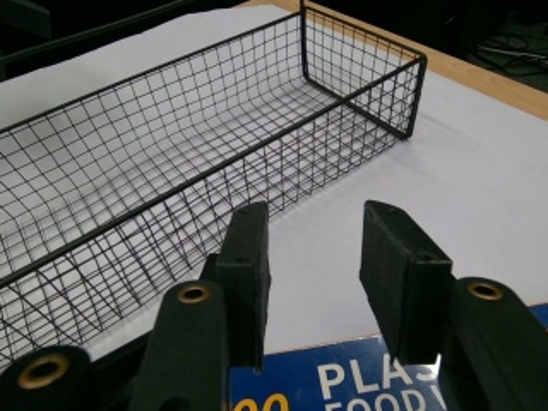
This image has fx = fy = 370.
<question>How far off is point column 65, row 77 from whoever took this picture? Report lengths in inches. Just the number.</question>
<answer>18.0</answer>
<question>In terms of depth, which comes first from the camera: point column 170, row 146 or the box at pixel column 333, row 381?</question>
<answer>box at pixel column 333, row 381</answer>
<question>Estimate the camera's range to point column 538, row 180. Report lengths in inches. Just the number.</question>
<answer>11.1</answer>
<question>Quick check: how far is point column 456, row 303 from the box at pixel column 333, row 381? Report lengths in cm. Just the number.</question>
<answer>10.3</answer>
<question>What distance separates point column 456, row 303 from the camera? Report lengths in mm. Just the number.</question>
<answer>66</answer>
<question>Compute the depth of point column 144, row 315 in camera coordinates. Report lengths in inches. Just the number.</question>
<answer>9.5</answer>
